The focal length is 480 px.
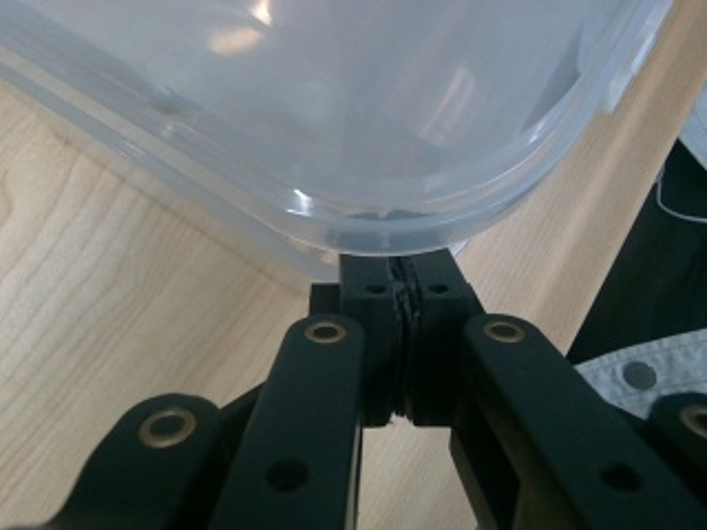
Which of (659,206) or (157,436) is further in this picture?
(659,206)

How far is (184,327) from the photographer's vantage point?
0.205 meters

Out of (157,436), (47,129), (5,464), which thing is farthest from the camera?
(47,129)

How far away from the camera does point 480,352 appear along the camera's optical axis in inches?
2.85

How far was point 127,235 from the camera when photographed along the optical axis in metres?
0.207

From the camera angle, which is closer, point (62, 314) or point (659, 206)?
point (62, 314)

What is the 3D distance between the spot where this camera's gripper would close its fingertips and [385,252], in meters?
0.004

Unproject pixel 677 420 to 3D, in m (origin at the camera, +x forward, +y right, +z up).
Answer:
(0.060, 0.040, -0.019)

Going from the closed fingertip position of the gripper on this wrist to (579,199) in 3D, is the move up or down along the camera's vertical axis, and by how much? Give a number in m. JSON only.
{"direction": "up", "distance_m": 0.028}

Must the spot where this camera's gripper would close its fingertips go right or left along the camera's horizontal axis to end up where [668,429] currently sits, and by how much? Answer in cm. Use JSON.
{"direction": "right", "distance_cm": 3.5}

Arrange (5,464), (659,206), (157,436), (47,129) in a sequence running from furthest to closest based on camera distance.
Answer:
(659,206)
(47,129)
(5,464)
(157,436)

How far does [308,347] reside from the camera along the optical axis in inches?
2.94

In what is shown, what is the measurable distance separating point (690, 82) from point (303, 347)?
0.290 metres

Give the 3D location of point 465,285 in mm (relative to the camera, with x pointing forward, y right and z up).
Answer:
(90, 21, -4)

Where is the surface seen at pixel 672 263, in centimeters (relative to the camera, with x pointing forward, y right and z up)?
(26.3, 17.5, 0.1)

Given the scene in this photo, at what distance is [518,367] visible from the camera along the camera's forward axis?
68mm

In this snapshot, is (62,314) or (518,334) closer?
(518,334)

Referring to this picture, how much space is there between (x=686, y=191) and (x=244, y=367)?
0.263m

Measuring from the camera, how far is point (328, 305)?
0.315 ft

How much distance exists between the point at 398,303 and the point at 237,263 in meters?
0.135

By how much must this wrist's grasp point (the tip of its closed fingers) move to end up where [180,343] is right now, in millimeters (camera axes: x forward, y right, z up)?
(96, -78, -38)

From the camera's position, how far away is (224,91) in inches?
8.40

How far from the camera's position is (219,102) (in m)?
0.212

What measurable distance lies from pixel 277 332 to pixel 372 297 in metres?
0.130

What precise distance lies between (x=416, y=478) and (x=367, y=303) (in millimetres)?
152

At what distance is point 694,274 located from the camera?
25.5cm
